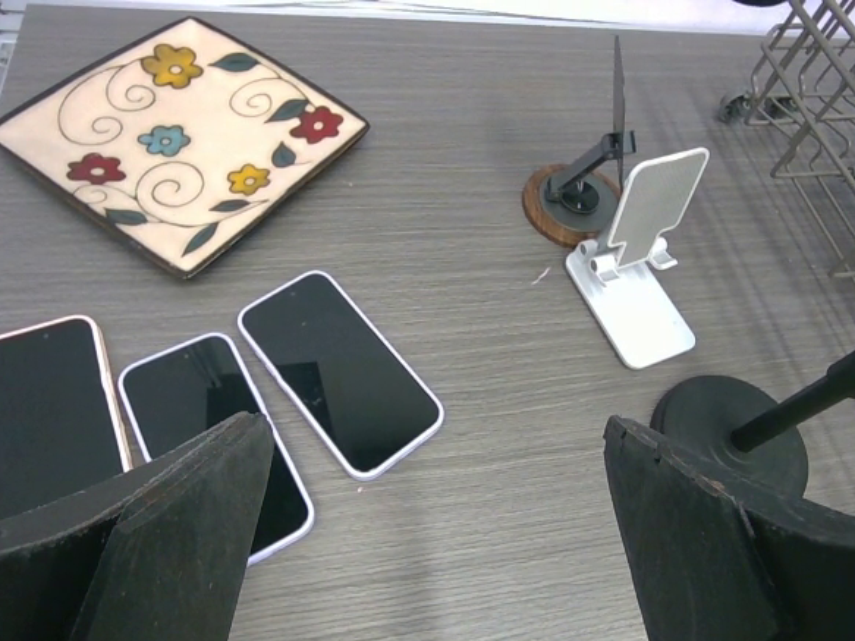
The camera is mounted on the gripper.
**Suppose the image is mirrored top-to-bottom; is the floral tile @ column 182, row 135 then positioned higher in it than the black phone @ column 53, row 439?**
no

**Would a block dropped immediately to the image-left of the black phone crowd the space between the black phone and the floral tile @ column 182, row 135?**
no

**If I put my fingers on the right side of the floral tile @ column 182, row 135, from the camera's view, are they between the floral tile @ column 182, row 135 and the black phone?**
no

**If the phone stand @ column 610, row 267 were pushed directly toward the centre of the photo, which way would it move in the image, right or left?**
left

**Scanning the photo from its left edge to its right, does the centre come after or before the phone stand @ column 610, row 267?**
before

